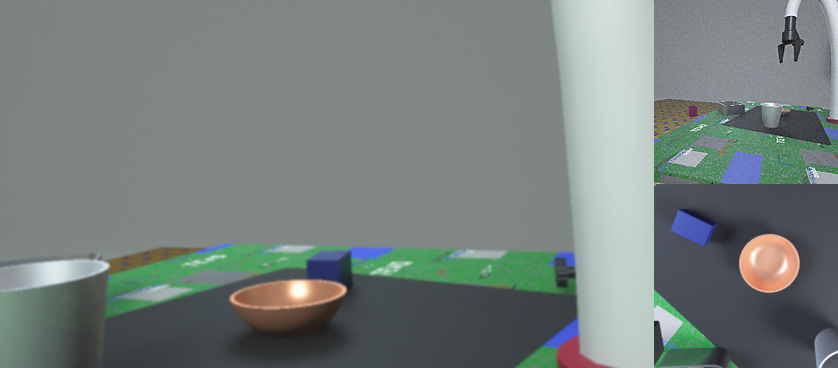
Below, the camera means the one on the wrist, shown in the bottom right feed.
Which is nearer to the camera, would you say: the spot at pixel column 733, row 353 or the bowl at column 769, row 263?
The closer one is the bowl at column 769, row 263.

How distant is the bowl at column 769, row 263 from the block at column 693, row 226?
Around 13.3 cm.

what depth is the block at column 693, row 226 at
I'd say 34.8 cm.

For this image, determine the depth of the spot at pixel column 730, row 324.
I'd say 43.8 cm.

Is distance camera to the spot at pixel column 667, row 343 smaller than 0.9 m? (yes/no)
Yes.

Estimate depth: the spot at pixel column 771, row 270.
Close to 39.6 cm.

